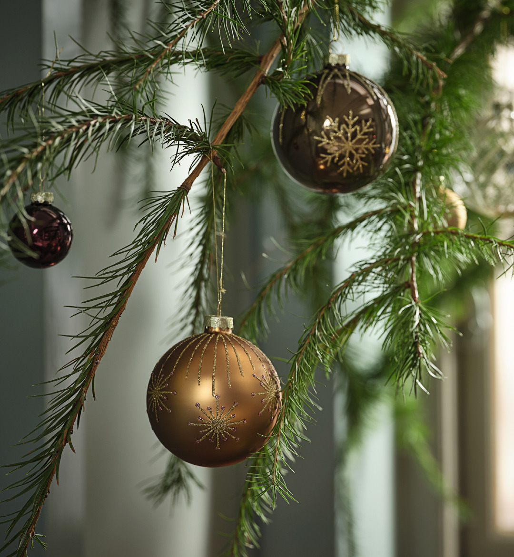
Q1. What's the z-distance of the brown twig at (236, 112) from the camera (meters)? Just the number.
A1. 0.515

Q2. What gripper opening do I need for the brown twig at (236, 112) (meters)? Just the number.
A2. 0.006

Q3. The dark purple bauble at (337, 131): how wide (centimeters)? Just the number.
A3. 7.7

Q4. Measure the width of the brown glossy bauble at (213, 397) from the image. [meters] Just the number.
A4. 0.085

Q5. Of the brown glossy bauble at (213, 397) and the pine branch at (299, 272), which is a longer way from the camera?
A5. pine branch

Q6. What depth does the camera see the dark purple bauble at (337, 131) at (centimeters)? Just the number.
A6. 53.6

